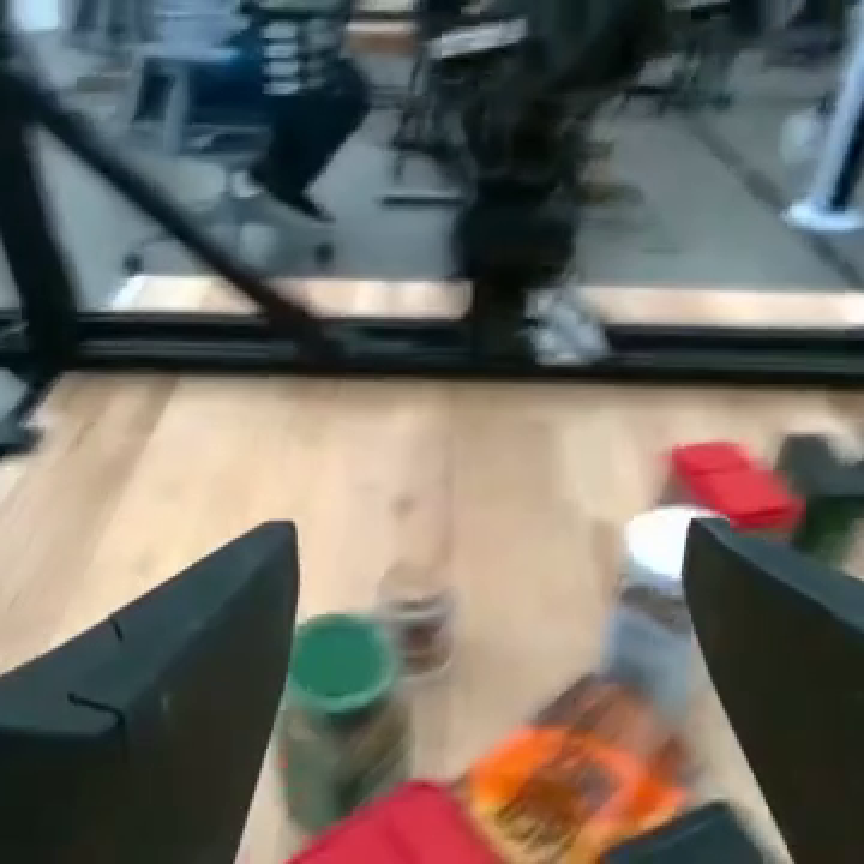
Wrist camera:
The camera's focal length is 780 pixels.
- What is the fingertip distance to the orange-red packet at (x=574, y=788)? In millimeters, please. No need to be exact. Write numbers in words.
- Two hundred seventy-five millimetres.
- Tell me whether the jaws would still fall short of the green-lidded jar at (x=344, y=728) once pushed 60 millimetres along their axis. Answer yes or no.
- Yes.
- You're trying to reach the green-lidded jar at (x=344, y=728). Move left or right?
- Left.
